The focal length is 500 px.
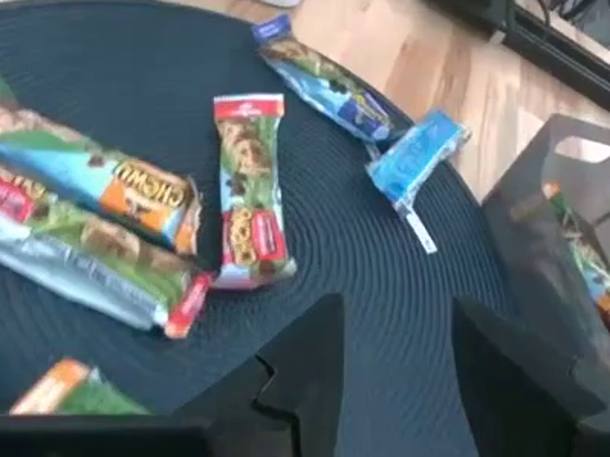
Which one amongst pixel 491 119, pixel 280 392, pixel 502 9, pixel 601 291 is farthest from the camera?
pixel 502 9

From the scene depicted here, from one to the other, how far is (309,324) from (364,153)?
27.0 centimetres

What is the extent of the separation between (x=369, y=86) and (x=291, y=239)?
0.571 ft

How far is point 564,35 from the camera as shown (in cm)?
57.3

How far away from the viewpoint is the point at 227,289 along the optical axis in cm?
25.4

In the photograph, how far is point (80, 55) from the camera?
0.302 meters

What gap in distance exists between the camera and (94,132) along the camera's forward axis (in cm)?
27.7

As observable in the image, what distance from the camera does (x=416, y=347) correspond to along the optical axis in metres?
0.273

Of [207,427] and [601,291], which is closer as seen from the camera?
[207,427]

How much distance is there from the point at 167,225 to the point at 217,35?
0.176 meters

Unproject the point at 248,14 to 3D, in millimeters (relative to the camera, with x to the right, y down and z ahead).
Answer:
(-43, -165, 389)

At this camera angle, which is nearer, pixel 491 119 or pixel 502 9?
pixel 491 119

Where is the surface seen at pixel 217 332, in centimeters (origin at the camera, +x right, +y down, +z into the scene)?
(-4.0, 4.9, 23.9)

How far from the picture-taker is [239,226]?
0.252 metres

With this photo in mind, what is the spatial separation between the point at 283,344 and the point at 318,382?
1.1cm

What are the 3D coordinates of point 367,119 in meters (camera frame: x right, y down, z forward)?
(0.043, -0.074, 0.336)

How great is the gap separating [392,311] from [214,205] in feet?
0.379

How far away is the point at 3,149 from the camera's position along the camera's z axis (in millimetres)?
234

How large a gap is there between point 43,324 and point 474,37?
19.18 inches

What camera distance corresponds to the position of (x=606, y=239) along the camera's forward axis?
0.388 meters

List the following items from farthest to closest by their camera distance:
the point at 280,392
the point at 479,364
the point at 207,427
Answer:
the point at 479,364
the point at 280,392
the point at 207,427

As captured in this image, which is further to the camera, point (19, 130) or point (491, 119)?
point (491, 119)

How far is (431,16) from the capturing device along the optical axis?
0.507m
